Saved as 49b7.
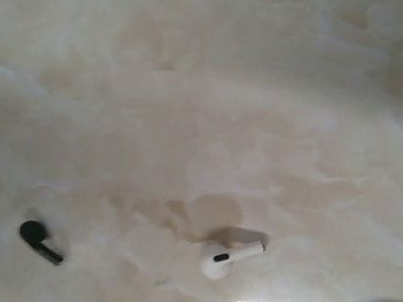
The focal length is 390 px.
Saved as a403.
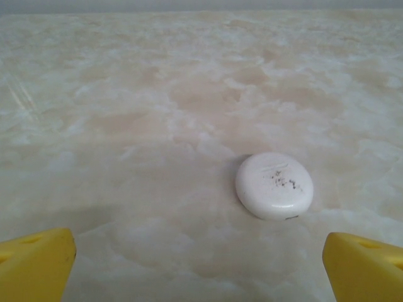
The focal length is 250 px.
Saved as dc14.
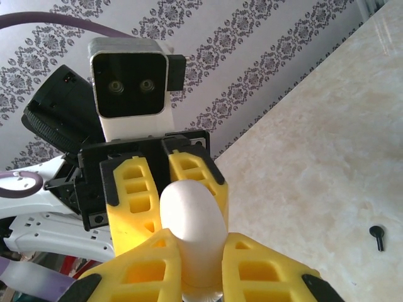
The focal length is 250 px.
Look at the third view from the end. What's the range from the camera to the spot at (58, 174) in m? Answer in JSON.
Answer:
{"estimate_m": 0.226}
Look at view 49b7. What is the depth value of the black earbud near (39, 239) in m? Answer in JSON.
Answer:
{"estimate_m": 0.228}
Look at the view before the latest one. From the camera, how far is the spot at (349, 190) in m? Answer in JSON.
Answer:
{"estimate_m": 0.174}
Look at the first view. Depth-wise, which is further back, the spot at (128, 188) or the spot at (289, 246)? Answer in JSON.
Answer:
{"estimate": "spot at (128, 188)"}
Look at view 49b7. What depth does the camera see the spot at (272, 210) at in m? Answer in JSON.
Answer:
{"estimate_m": 0.176}
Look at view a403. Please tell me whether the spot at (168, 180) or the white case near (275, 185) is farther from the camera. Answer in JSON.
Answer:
{"estimate": "spot at (168, 180)"}
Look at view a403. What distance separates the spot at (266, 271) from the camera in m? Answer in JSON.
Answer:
{"estimate_m": 0.138}
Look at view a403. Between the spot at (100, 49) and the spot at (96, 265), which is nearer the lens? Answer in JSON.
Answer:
{"estimate": "spot at (96, 265)"}
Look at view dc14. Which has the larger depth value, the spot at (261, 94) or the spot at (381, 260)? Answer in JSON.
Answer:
{"estimate": "spot at (261, 94)"}
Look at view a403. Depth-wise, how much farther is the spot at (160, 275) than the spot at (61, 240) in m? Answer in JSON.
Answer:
{"estimate_m": 0.048}
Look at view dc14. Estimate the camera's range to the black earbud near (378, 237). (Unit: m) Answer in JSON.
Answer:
{"estimate_m": 0.321}
